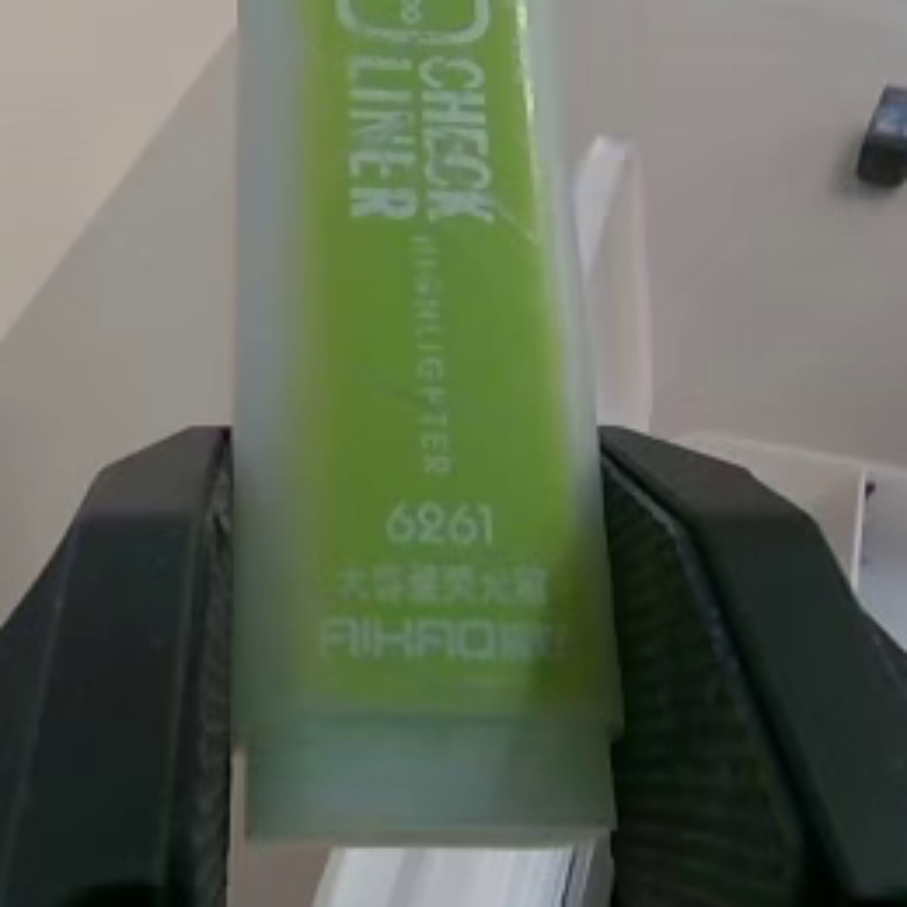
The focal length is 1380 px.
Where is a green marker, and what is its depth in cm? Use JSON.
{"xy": [423, 601], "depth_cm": 8.4}
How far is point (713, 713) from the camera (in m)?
0.068
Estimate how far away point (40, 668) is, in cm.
6.7
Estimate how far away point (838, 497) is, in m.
0.314
